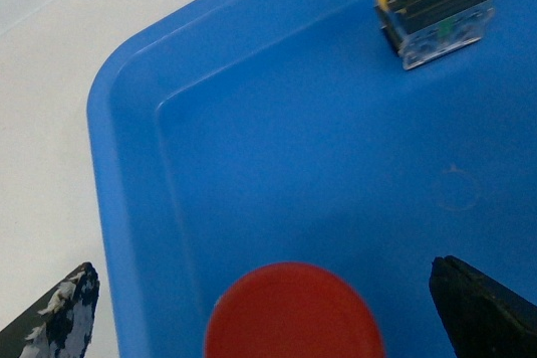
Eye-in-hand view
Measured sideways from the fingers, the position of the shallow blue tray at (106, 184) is 6.0 cm left.
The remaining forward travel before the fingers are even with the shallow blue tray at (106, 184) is 7.3 cm.
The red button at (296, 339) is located 2.3 cm from the end effector's fingertips.
